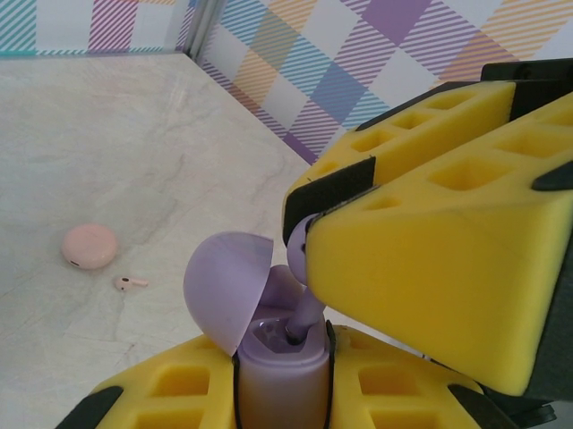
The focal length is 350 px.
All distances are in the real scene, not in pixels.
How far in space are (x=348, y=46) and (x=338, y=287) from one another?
2.264ft

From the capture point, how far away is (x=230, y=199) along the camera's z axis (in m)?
0.52

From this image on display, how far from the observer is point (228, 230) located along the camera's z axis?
1.576 ft

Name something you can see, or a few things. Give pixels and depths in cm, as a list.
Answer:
- closed pink case (90,246): 34.6 cm
- pale pink earbud (131,282): 35.1 cm
- marble table (135,152): 48.9 cm
- purple charging case (282,385): 6.9 cm
- purple earbud (304,313): 7.7 cm

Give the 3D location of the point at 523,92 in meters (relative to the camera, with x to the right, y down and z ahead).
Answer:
(0.057, -0.029, 0.083)

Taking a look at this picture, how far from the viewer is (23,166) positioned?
38.9cm

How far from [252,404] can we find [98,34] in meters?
0.71

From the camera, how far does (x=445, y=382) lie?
0.07m

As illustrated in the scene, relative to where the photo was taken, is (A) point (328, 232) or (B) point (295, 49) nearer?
(A) point (328, 232)

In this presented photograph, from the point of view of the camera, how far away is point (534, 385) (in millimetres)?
53

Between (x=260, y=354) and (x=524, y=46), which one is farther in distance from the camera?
(x=524, y=46)

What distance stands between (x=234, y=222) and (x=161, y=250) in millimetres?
118

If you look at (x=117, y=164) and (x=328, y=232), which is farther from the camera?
(x=117, y=164)

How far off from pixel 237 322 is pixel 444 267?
0.136ft

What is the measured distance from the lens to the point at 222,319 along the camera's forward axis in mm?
74

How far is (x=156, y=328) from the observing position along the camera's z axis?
345mm

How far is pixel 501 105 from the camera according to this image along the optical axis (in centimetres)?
8.2

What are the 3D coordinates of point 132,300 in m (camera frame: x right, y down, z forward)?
(-0.150, 0.085, 0.351)
